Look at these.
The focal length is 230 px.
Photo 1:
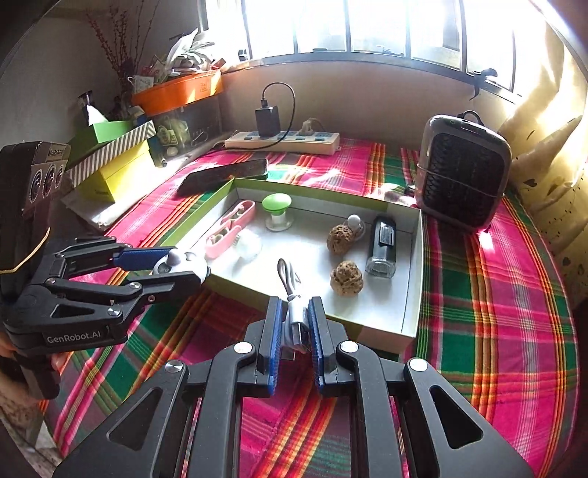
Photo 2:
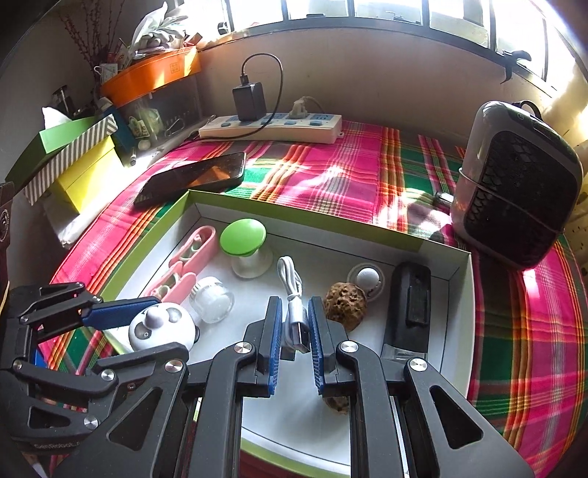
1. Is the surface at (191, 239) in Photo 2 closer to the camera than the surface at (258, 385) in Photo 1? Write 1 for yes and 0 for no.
0
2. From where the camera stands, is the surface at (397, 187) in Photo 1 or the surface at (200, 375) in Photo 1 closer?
the surface at (200, 375) in Photo 1
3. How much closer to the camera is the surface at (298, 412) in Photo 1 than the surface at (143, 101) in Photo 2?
21.4 cm
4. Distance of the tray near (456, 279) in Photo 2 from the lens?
about 12.9 cm
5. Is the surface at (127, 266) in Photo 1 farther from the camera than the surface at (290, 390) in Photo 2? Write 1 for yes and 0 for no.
1
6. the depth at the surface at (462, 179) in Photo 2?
about 14.2 cm
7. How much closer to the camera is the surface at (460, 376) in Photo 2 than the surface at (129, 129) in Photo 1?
32.2 cm
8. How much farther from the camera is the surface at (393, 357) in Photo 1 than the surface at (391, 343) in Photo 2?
3.8 cm
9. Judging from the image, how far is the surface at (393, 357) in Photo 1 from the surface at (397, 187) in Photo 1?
about 25.7 cm
